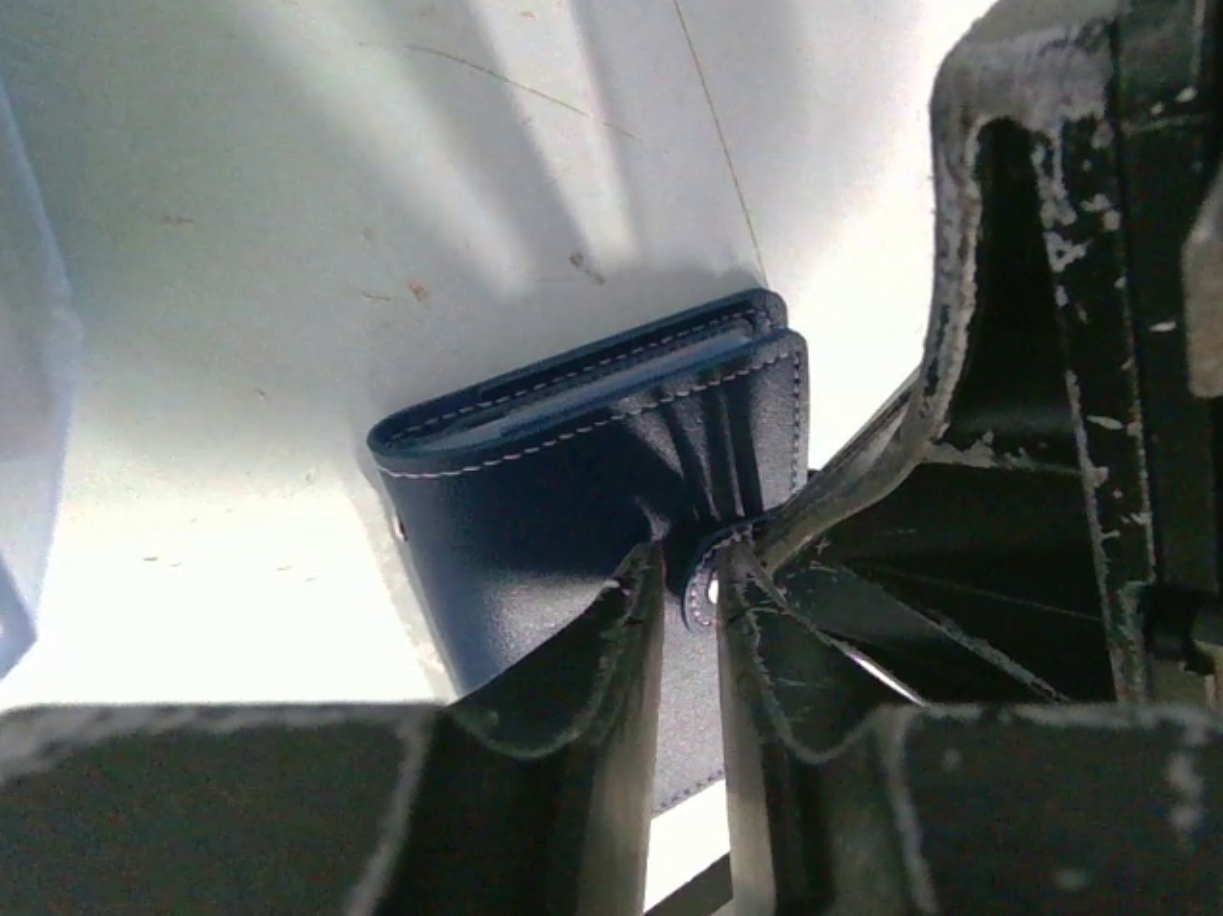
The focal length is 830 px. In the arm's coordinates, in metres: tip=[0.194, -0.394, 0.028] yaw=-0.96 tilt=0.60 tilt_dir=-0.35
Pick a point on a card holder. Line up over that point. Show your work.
Card holder: pixel (630, 444)
Spot straight below the gripper: (639, 509)
Error right in the picture: about -0.007 m
Error up in the picture: about 0.023 m
Picture right, in the arm's axes = (cos(yaw), sin(yaw)) = (cos(-0.96), sin(-0.96)) = (0.574, -0.819)
Picture up, in the arm's axes = (-sin(yaw), cos(yaw)) = (0.819, 0.574)
Move = error right * picture right + error up * picture up = -0.007 * (0.574, -0.819) + 0.023 * (0.819, 0.574) = (0.015, 0.019) m
Goal = tip + move = (0.194, -0.394) + (0.015, 0.019) = (0.209, -0.375) m
Distance to move = sqrt(0.015^2 + 0.019^2) = 0.024 m
Lined up before moving (within 0.02 m)? 0.024 >= 0.02, so no
